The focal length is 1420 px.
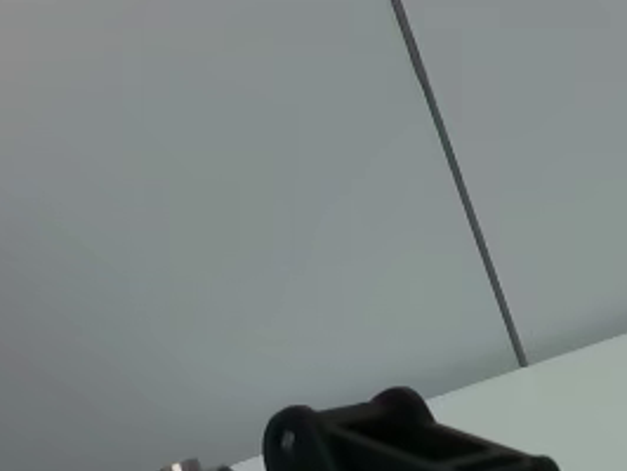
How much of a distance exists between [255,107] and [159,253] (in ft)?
0.321

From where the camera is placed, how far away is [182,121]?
2.422 feet

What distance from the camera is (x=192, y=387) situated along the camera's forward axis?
0.800 meters

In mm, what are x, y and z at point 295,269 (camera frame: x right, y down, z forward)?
(-10, 18, 769)

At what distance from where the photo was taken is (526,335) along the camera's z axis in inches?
30.70

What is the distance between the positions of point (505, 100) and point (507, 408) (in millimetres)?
158

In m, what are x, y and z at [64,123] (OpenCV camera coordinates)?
(-0.125, -0.056, 0.741)

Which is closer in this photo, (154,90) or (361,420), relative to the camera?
(361,420)

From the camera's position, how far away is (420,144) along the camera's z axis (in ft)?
2.424

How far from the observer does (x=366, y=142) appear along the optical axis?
73.9 centimetres

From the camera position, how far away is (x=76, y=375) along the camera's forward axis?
80.0cm

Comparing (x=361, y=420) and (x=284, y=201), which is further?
(x=284, y=201)

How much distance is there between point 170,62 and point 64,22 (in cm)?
5.4

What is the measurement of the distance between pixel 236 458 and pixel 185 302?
10.1cm

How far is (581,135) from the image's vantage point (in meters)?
0.733

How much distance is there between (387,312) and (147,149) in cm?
15.5

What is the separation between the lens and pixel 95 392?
80.3 centimetres

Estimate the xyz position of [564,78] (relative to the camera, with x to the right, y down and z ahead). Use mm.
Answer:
(127, -80, 722)

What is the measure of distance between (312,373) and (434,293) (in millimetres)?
83

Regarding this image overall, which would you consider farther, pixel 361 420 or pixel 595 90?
pixel 595 90

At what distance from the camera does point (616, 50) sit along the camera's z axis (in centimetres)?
71.5
